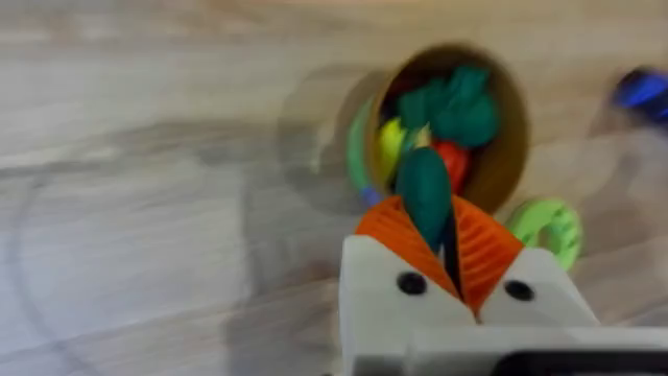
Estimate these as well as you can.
For this image, determine the depth of pixel <453, 121>.
A. 0.210 m
B. 0.103 m
C. 0.301 m
D. 0.147 m

C. 0.301 m

Could you check if pixel <187, 170> is closer to the camera than 0.8 m?
A. No
B. Yes

B. Yes

What is the true 3D distance from pixel <637, 325> to pixel <249, 280>?
A. 1.043 m
B. 0.486 m

B. 0.486 m

Tell me which of pixel <245, 114> and pixel <637, 325> sits nearer to the lens.
A. pixel <245, 114>
B. pixel <637, 325>

A. pixel <245, 114>

In this image, which is closer: pixel <626, 25> or pixel <249, 280>?
A. pixel <626, 25>
B. pixel <249, 280>

B. pixel <249, 280>

